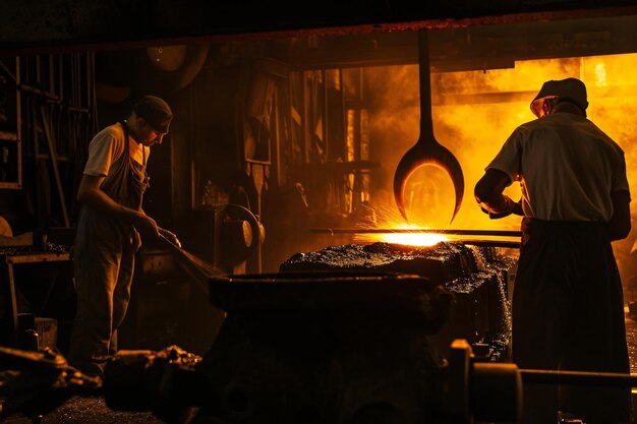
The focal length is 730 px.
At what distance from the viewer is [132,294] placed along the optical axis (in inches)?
276

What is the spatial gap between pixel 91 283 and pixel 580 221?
316 centimetres

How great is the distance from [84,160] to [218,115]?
1741mm

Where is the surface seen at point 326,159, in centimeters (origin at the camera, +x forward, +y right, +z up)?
(1308, 14, 95)

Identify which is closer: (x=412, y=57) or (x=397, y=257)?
(x=397, y=257)

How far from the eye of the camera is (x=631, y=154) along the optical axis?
17125mm

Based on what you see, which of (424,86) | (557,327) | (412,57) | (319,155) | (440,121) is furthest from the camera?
(440,121)

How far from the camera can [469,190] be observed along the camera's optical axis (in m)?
17.3

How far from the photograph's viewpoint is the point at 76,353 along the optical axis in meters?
4.89

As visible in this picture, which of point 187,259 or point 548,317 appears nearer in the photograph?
point 548,317

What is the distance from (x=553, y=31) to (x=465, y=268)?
5.92 meters

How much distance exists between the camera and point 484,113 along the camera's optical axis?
17641mm

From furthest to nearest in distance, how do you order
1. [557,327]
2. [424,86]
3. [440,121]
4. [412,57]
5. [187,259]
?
1. [440,121]
2. [412,57]
3. [187,259]
4. [424,86]
5. [557,327]

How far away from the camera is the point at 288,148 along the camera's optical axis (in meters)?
11.1

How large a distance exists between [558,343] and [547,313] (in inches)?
5.9

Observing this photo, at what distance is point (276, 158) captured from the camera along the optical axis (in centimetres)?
1038

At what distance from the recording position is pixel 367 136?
658 inches

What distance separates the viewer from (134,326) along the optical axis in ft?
22.9

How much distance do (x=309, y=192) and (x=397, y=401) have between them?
9.61 m

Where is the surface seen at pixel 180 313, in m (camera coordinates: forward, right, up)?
(7.58, -1.44, -1.06)

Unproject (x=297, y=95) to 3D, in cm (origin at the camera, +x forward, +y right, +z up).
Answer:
(1169, -34, 188)

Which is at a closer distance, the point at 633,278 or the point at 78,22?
the point at 78,22

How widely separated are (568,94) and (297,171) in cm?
741
